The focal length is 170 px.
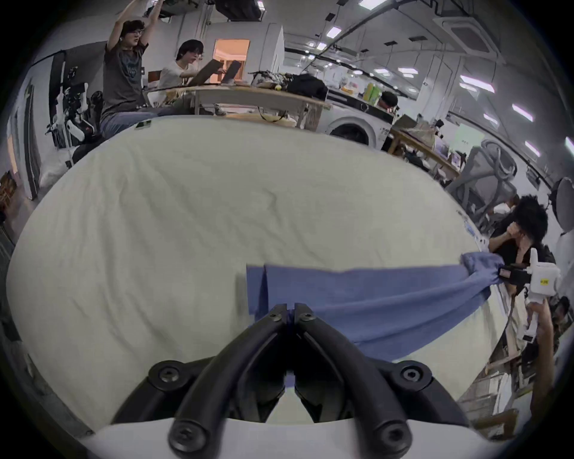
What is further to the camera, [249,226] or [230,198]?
[230,198]

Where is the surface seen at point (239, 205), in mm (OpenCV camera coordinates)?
(-77, -39, 265)

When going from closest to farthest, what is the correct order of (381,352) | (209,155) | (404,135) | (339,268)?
1. (381,352)
2. (339,268)
3. (209,155)
4. (404,135)

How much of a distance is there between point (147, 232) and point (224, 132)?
1.574 ft

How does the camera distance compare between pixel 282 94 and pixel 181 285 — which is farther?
pixel 282 94

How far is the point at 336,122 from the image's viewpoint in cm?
105.0

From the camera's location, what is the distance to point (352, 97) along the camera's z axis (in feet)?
2.975

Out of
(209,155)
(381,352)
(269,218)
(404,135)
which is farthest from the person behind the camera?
(404,135)

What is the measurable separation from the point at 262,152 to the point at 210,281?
0.374 m

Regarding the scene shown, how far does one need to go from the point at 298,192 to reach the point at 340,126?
110.1 centimetres

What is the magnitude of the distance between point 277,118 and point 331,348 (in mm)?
1692

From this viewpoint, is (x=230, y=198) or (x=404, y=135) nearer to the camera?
(x=230, y=198)

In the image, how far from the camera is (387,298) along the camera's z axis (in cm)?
17.5

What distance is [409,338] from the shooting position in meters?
0.149

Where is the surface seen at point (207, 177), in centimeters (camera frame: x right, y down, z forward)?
(-15.6, -10.4, 30.3)

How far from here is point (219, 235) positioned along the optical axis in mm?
218

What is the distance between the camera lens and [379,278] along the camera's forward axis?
198 mm

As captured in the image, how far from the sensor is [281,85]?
0.946m

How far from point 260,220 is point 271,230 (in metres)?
0.025

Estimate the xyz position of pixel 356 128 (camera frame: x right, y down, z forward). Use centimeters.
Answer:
(53.0, -77.8, 108.5)

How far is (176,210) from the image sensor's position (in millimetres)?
229

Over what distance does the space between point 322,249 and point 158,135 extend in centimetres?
64.6

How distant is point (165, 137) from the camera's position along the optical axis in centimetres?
42.2
